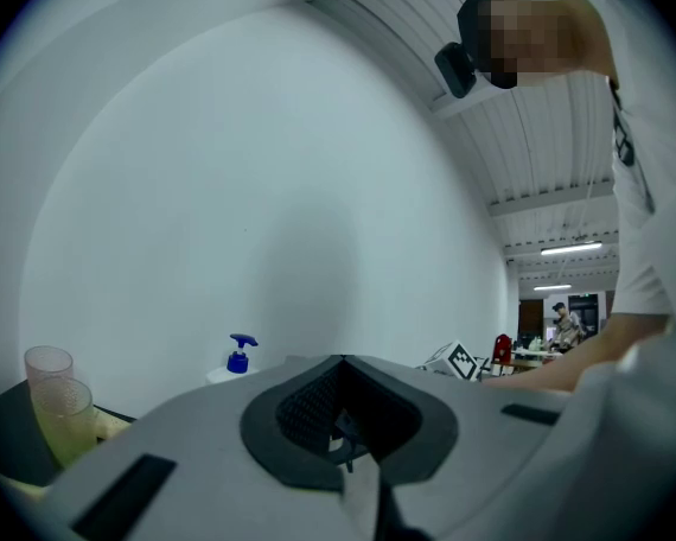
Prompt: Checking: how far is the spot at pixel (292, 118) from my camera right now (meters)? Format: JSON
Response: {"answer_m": 0.370}

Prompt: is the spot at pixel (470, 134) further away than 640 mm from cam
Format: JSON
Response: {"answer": true}

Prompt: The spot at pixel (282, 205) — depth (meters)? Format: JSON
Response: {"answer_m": 0.355}

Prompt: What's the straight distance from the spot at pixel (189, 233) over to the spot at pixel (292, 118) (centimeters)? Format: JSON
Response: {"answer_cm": 38.0}

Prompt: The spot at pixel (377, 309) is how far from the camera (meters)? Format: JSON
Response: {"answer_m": 0.497}

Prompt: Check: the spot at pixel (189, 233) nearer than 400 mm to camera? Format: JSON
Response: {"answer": true}

